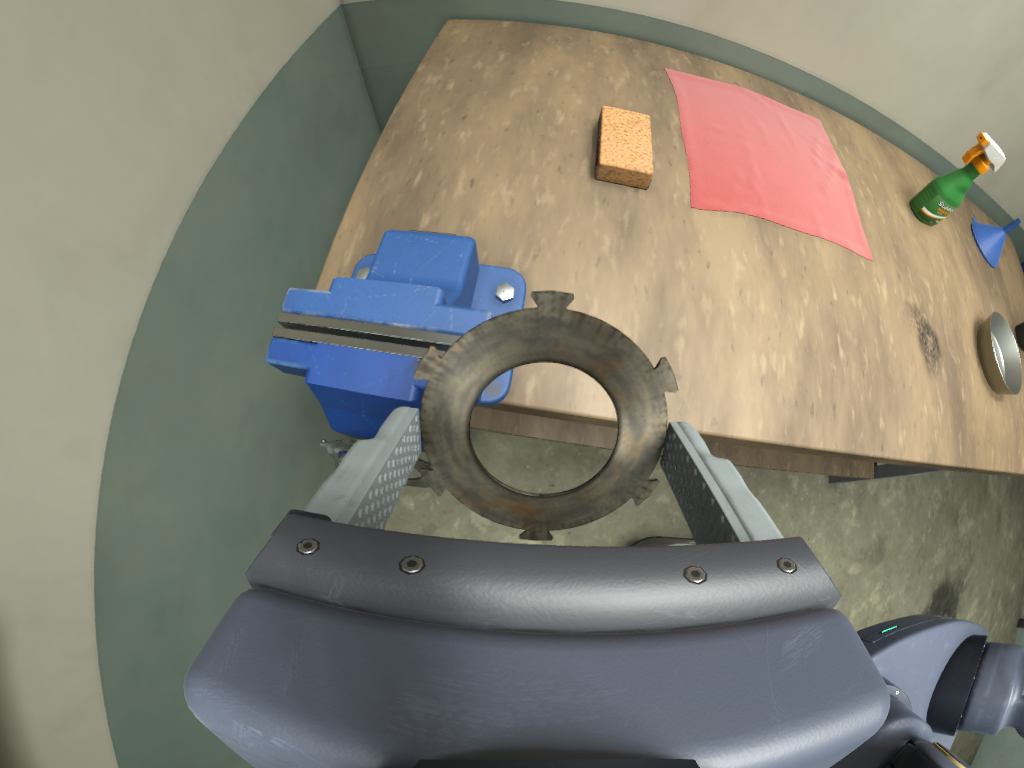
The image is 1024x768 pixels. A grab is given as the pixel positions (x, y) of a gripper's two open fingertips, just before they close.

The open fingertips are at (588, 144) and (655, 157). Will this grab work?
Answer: Yes

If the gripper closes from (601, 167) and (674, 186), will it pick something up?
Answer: No

